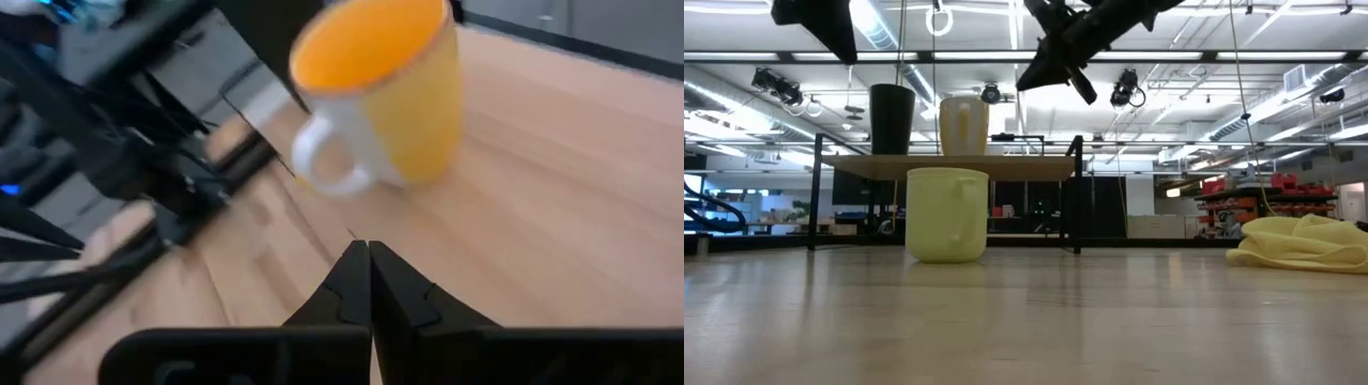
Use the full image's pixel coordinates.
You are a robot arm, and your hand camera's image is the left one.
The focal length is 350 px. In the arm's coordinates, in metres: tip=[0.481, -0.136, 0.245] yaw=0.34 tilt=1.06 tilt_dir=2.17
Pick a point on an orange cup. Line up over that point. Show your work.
Orange cup: at (385, 86)
Where the gripper would land: (443, 338)
Error right in the image ~ 0.010 m (measured parallel to the ground, though from here the point appears left of the landing spot)
Error up in the image ~ 0.086 m
Image right, in the arm's axes = (cos(yaw), sin(yaw)) = (cos(0.34), sin(0.34)) = (0.943, 0.333)
Image up, in the arm's axes = (-sin(yaw), cos(yaw)) = (-0.333, 0.943)
Move = error right * image right + error up * image up = 0.010 * (0.943, 0.333) + 0.086 * (-0.333, 0.943) = (-0.019, 0.084) m
Goal = tip + move = (0.481, -0.136) + (-0.019, 0.084) = (0.462, -0.052) m
Distance to move = sqrt((-0.019)**2 + 0.084**2) = 0.086 m
Lined up before moving (within 0.02 m)? 0.086 >= 0.02, so no
